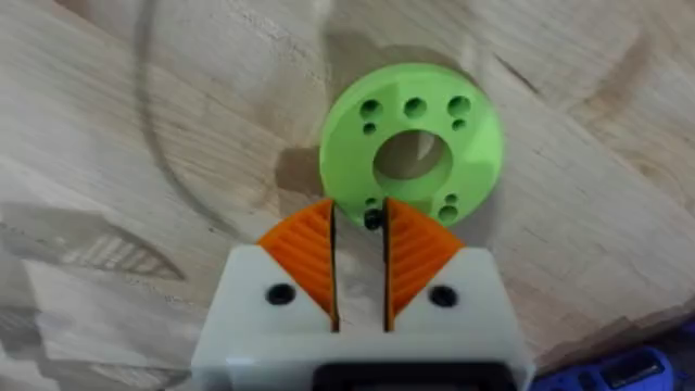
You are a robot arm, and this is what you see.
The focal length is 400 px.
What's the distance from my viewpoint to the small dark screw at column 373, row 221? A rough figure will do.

That's 21 centimeters.

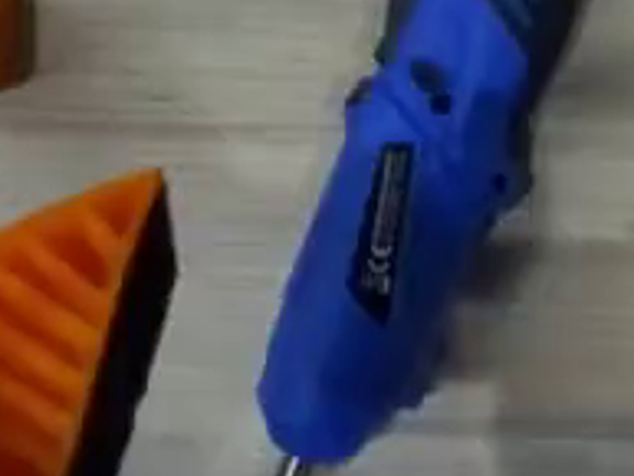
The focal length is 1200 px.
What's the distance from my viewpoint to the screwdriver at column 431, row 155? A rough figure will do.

That's 33 centimeters.

